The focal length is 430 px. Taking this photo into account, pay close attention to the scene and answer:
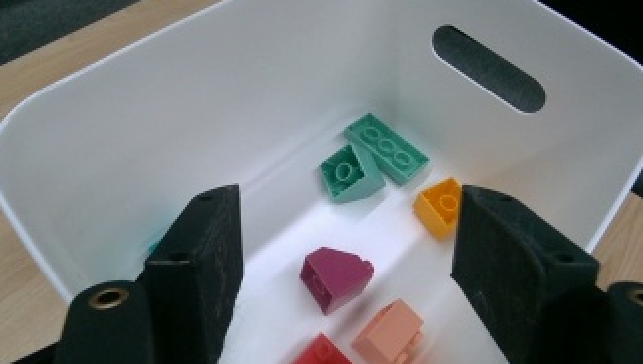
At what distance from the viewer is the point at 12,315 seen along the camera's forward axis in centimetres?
24.7

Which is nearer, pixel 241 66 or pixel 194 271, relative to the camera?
pixel 194 271

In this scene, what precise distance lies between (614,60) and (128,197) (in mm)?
259

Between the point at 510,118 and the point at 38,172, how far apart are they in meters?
0.263

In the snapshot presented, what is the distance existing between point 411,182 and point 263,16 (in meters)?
0.173

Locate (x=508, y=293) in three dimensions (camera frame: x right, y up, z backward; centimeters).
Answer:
(3.4, -2.1, -8.0)

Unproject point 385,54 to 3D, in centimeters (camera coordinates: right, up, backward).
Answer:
(4.6, 9.2, -31.7)

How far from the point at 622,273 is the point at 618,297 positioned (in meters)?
0.321

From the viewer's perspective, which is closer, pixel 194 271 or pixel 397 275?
pixel 194 271

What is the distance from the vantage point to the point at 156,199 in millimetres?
245

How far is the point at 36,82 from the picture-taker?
348 mm

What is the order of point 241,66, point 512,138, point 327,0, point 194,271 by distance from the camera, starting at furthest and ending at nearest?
point 512,138, point 327,0, point 241,66, point 194,271

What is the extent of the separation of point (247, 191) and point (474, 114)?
0.547 ft

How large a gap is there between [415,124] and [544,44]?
0.114 meters

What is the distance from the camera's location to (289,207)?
1.015 feet

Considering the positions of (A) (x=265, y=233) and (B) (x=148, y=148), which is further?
(A) (x=265, y=233)

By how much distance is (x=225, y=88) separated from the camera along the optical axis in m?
0.238

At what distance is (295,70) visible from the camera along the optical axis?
0.279m

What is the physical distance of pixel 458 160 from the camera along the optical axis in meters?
0.330

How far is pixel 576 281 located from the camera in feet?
0.225

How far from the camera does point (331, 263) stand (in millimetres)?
256

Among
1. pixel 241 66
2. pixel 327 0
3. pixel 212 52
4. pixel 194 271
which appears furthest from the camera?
pixel 327 0

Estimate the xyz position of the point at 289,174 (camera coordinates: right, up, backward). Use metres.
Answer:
(-0.024, 0.006, -0.325)
